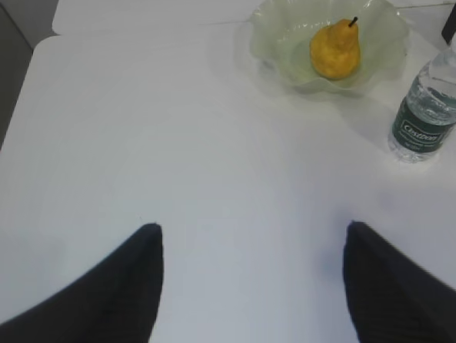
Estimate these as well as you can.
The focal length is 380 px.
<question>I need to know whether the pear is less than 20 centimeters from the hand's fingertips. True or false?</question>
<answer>false</answer>
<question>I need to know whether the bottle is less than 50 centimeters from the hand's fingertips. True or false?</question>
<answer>true</answer>
